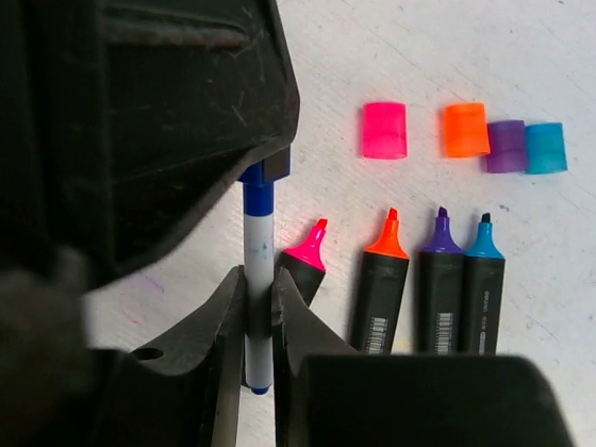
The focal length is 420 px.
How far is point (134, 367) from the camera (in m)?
0.041
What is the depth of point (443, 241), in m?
0.241
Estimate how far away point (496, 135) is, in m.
0.252
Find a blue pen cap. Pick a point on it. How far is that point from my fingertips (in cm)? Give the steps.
Where the fingertips would meet: at (260, 279), depth: about 14.9 cm
Blue pen cap: at (546, 149), depth: about 25.5 cm
Forward = object depth - fingertip depth = 25.5 - 14.9 = 10.6 cm
Right of the fingertips: about 17.2 cm
Down from the fingertips: about -6.8 cm
Total distance = sqrt(forward^2 + right^2 + down^2) = sqrt(10.6^2 + 17.2^2 + (-6.8)^2) = 21.3 cm
